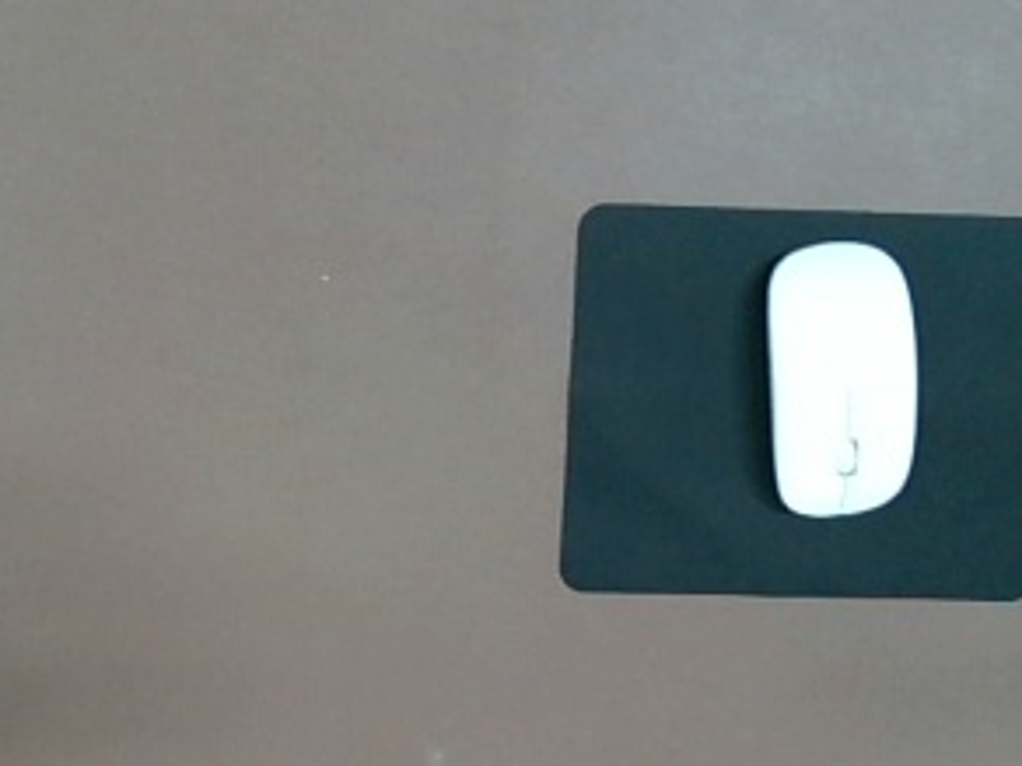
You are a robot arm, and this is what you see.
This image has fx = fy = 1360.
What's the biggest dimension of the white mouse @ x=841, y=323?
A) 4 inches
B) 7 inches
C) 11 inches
A)
